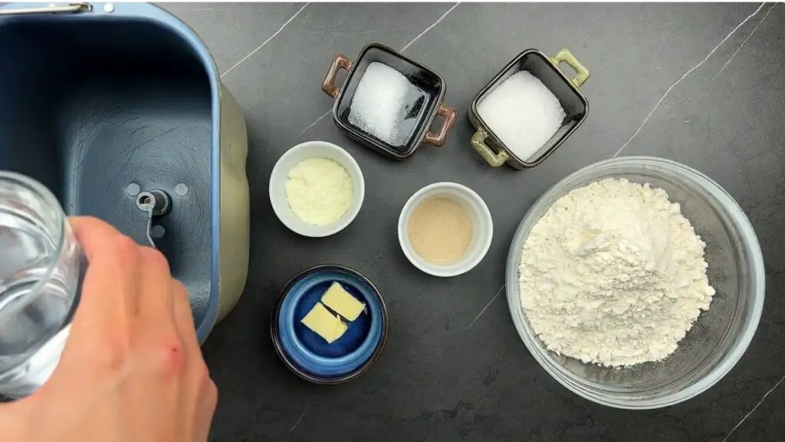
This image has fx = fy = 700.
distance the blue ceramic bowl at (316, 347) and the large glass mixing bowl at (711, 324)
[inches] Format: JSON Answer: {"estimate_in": 12.8}
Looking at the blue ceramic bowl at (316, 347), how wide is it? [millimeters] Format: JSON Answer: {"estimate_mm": 96}
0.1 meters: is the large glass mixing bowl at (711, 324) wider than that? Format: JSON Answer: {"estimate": true}
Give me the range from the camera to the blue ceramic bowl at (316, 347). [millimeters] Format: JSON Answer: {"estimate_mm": 576}
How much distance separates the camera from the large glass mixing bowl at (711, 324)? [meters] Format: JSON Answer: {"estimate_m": 0.578}
